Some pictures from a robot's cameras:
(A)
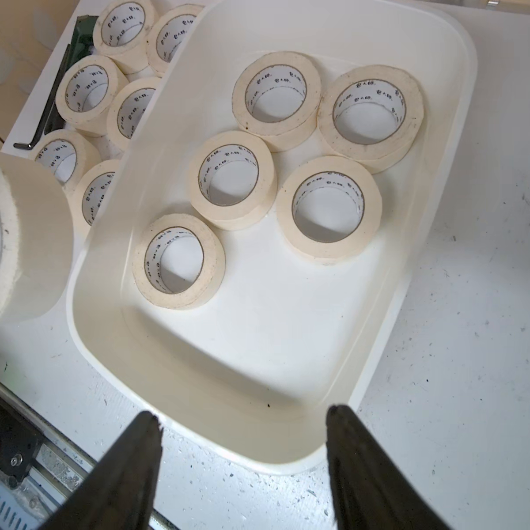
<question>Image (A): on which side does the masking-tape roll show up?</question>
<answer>Left</answer>
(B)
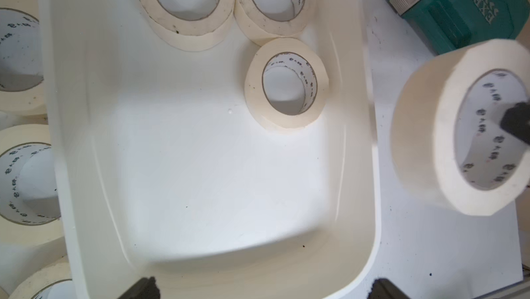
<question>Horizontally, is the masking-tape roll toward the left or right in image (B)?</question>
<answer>Right</answer>
